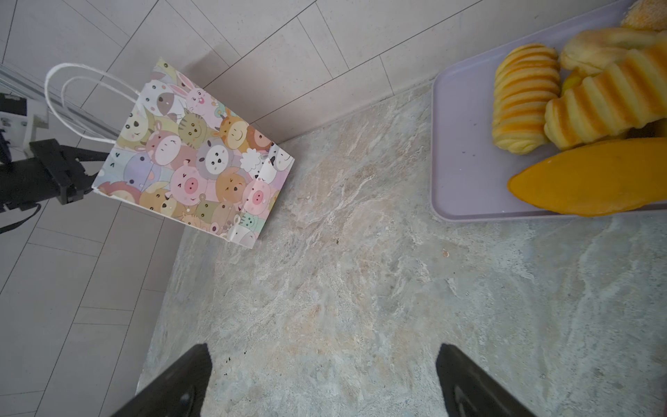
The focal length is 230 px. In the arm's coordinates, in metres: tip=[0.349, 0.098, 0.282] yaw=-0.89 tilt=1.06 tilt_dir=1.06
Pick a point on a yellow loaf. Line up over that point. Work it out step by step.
Yellow loaf: pixel (526, 84)
Going straight down, the gripper lands at: (435, 355)
Gap right in the picture ≈ 0.180 m
Gap up in the picture ≈ 0.286 m
Picture right, in the arm's axes = (cos(yaw), sin(yaw)) = (cos(-0.89), sin(-0.89)) = (0.629, -0.777)
Picture up, in the arm's axes = (-sin(yaw), cos(yaw)) = (0.777, 0.629)
Move = gap right · picture right + gap up · picture up = 0.180 · (0.629, -0.777) + 0.286 · (0.777, 0.629) = (0.335, 0.040) m
Target = tip + move = (0.349, 0.098) + (0.335, 0.040) = (0.684, 0.138) m
Distance to move = √(0.335² + 0.040²) = 0.337 m
Lined up before the move (within 0.02 m)? 0.337 ≥ 0.02, so no
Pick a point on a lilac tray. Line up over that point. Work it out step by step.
Lilac tray: pixel (473, 168)
Going straight down, the gripper lands at: (435, 355)
Gap right in the picture ≈ 0.102 m
Gap up in the picture ≈ 0.223 m
Picture right, in the arm's axes = (cos(yaw), sin(yaw)) = (cos(-0.89), sin(-0.89)) = (0.629, -0.777)
Picture up, in the arm's axes = (-sin(yaw), cos(yaw)) = (0.777, 0.629)
Move = gap right · picture right + gap up · picture up = 0.102 · (0.629, -0.777) + 0.223 · (0.777, 0.629) = (0.237, 0.061) m
Target = tip + move = (0.349, 0.098) + (0.237, 0.061) = (0.586, 0.159) m
Distance to move = √(0.237² + 0.061²) = 0.245 m
Lined up before the move (within 0.02 m)? 0.245 ≥ 0.02, so no
